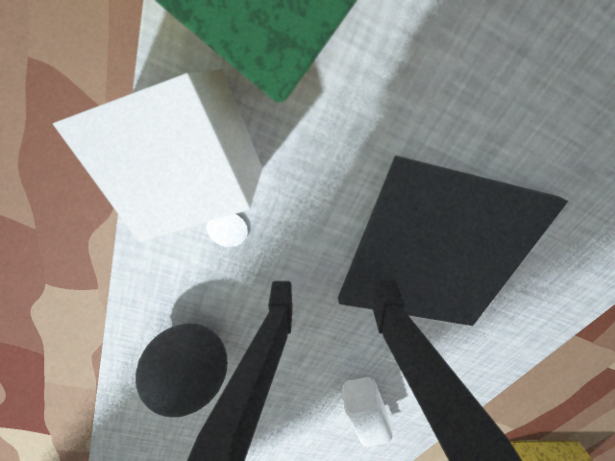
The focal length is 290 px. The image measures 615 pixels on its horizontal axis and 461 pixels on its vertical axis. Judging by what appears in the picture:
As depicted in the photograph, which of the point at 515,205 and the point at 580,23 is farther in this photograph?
the point at 515,205

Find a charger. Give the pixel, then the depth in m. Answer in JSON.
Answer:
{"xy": [366, 411], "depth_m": 0.173}

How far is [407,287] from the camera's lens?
147 mm

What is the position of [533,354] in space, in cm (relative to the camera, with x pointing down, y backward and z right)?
(8.0, -18.6, 14.5)

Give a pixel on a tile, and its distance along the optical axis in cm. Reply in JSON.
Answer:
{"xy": [446, 240], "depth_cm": 13.3}

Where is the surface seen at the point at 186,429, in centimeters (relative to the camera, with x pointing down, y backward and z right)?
(15.1, -22.0, -9.2)

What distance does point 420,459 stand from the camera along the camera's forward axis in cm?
26.0

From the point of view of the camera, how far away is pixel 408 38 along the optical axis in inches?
3.82

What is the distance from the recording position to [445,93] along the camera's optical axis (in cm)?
10.6

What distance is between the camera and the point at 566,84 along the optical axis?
10.6cm

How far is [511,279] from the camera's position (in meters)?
0.153

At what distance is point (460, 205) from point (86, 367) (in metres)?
0.231

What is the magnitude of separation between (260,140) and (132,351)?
0.150 metres

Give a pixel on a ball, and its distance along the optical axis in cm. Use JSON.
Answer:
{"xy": [181, 370], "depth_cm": 12.9}

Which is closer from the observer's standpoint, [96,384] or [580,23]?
[580,23]

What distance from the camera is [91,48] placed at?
0.097 m

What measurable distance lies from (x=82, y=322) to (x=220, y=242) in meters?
0.100

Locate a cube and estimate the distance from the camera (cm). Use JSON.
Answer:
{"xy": [169, 154], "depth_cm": 7.7}

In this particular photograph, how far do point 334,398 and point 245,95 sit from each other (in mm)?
199

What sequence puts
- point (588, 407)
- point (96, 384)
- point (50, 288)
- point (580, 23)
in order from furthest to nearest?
point (588, 407) > point (96, 384) > point (50, 288) > point (580, 23)

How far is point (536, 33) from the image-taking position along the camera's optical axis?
9.7 centimetres

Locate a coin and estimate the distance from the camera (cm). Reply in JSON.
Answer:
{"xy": [229, 230], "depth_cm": 13.0}
